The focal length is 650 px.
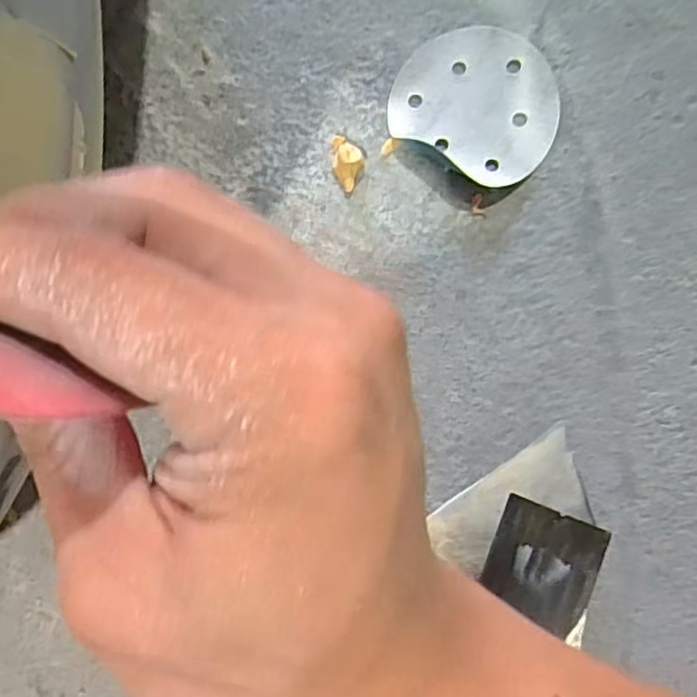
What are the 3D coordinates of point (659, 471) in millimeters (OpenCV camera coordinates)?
(215, 85, 453)

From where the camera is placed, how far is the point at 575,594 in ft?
1.304

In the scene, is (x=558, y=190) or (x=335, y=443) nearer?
(x=335, y=443)

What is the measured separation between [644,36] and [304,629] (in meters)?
0.491

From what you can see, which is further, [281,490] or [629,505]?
[629,505]

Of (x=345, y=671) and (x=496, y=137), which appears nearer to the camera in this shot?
(x=345, y=671)

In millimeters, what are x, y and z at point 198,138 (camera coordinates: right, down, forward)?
(-114, -160, 498)

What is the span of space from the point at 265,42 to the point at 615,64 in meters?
0.255

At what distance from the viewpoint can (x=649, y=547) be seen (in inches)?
17.94

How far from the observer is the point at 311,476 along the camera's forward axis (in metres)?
0.106

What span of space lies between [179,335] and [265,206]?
40.0 cm

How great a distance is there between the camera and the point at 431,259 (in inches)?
18.76

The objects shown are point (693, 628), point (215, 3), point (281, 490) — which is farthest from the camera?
point (215, 3)

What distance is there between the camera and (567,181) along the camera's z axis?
463 mm

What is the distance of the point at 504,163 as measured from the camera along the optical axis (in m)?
0.466

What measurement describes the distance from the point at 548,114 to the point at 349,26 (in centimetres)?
16.0

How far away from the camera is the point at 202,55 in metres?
0.500

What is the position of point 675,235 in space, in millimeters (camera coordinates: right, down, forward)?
(227, -79, 455)

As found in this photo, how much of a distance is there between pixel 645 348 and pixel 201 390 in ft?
1.379

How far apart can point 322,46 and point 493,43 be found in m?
0.125

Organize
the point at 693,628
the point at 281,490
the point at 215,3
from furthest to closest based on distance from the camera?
the point at 215,3, the point at 693,628, the point at 281,490

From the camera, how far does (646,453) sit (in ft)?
1.492

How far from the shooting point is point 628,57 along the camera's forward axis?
0.462 metres
